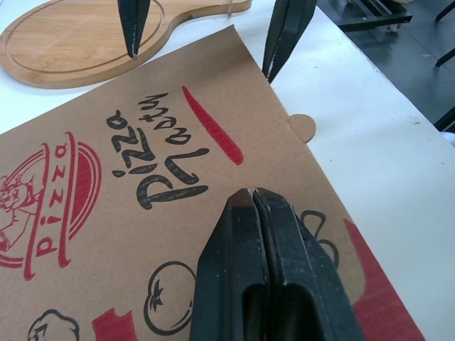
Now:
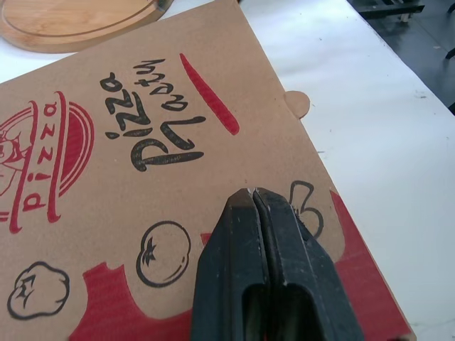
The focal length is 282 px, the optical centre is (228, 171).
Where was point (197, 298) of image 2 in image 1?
on the gripper
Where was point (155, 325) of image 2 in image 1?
out of view
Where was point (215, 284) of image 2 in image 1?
on the gripper
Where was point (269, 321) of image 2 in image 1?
on the gripper
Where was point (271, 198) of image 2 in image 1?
on the gripper
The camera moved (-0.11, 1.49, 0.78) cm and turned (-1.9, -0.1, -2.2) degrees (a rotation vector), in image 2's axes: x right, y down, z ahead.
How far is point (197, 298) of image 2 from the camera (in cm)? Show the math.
In image 1: it moves with the camera, so can't triangulate
Depth ≈ 5.8 cm
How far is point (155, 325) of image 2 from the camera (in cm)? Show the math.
In image 1: out of view, so can't triangulate
Depth ≈ 8.7 cm
